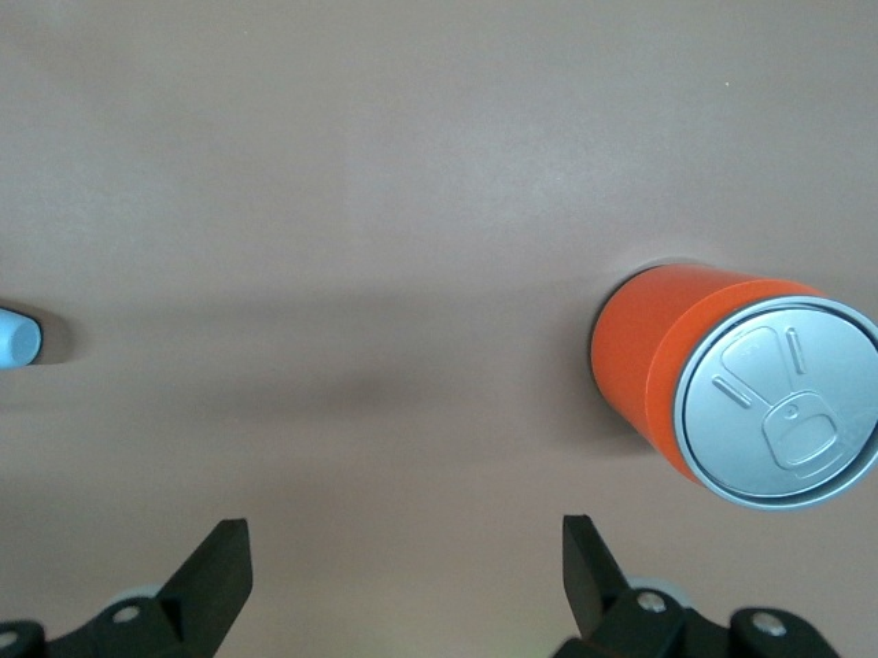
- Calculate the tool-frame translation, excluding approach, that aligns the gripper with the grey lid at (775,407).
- right by 0.254 m, then down by 0.021 m
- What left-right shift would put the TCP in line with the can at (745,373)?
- right by 0.230 m
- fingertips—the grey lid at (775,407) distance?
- 0.333 m
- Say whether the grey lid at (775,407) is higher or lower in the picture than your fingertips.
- higher
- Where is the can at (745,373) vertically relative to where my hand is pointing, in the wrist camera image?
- up by 0.004 m
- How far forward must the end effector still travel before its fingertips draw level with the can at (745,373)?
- 0.213 m
